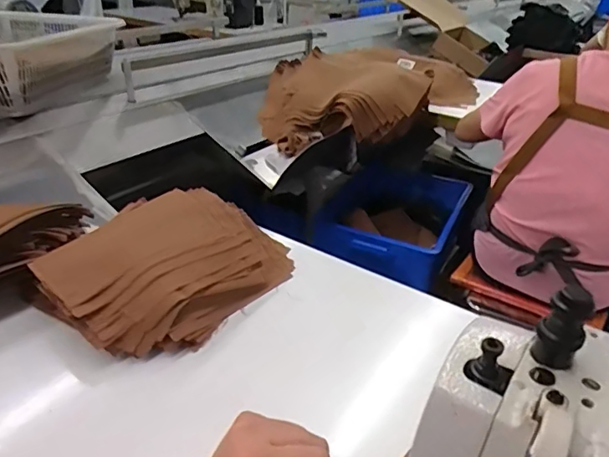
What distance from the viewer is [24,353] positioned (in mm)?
516

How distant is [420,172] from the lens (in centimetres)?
202.4

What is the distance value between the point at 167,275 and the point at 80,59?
800mm

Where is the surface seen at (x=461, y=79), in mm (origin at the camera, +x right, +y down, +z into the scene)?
(488, -461, 1588)

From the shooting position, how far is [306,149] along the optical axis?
1.15 meters

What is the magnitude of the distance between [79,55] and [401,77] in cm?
74.3

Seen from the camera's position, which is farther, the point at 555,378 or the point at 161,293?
the point at 161,293

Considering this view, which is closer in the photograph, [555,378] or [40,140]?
[555,378]

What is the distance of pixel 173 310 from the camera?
1.754 feet

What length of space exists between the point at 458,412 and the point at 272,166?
1.01 m

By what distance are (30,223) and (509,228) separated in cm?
88.2

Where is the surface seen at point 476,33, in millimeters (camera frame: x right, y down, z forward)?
(775, -881, 2311)

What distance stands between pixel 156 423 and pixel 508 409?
16.38 inches

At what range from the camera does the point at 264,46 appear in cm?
144.9

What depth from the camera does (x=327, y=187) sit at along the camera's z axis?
1.56 m

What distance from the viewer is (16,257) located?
0.58 meters

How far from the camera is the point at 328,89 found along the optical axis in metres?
1.34

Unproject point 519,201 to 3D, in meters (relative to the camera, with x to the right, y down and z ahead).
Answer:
(0.430, -0.054, 1.019)

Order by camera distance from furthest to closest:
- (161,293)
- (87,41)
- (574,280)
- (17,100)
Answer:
1. (87,41)
2. (574,280)
3. (17,100)
4. (161,293)

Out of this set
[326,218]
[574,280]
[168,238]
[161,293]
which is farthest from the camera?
[326,218]

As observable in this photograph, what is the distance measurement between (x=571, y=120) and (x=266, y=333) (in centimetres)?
70.8

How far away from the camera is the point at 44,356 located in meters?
0.52

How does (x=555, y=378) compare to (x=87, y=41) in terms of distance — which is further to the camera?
(x=87, y=41)
